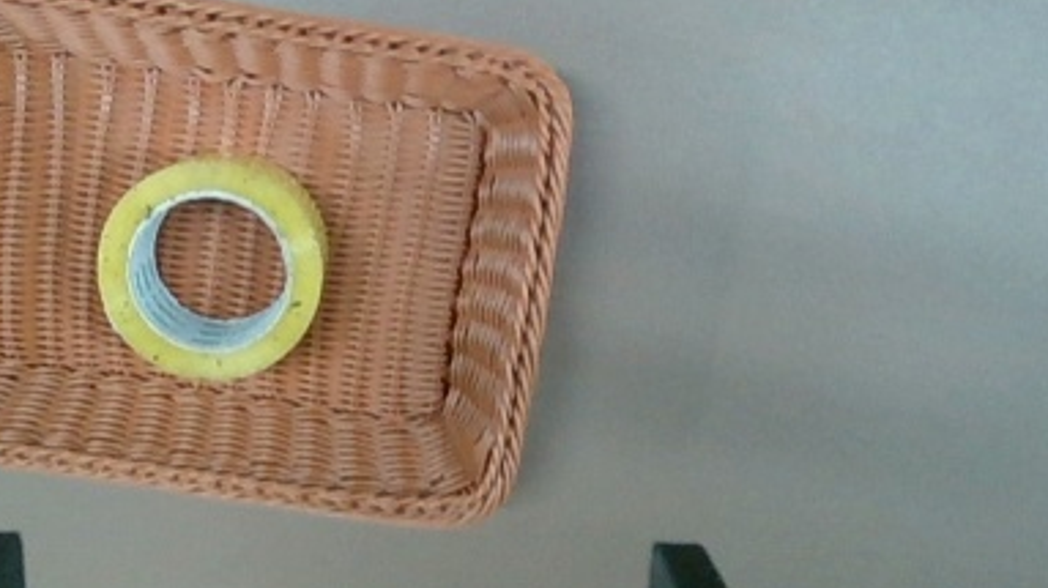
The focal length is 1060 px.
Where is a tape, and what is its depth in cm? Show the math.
Location: (119, 277)
Endpoints: (97, 269), (326, 269)
Span in pixels = 326 - 97 = 229 px
True span ~ 11.5 cm
Depth = focal length * true span / span in pixels = 1060 * 11.5 / 229 = 53.2 cm
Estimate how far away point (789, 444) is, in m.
0.61
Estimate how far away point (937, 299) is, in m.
0.60
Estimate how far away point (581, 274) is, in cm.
59.0
